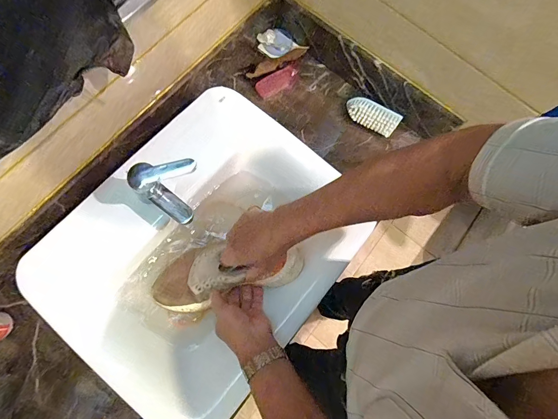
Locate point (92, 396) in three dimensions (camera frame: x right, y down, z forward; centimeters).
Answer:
(-37.0, 36.8, 62.6)

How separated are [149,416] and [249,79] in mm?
733

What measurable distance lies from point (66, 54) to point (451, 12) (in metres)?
0.632

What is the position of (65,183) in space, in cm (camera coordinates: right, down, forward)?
(-40.7, -5.0, 59.8)

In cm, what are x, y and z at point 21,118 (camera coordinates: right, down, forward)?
(-30.7, -10.8, 37.1)

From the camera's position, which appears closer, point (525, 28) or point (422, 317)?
point (422, 317)

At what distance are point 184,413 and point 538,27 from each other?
34.27 inches

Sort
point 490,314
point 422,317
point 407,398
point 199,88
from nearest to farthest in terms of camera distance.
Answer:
point 490,314
point 407,398
point 422,317
point 199,88

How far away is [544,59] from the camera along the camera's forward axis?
57.5 centimetres

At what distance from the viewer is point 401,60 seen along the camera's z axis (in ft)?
2.369

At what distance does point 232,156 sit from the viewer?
679 mm

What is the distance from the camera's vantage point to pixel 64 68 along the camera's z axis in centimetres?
39.4

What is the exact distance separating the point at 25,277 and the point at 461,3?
2.997ft

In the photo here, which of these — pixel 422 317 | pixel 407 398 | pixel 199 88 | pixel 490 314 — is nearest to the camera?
pixel 490 314

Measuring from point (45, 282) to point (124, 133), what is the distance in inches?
12.37

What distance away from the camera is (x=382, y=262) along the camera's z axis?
1.501 m

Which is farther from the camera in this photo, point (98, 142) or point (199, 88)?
point (199, 88)

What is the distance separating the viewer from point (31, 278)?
0.566 meters

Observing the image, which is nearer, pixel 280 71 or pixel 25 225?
pixel 25 225

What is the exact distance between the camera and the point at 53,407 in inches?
24.43

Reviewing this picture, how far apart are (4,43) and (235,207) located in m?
0.470

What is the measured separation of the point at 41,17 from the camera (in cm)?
34.6

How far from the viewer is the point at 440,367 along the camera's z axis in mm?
263
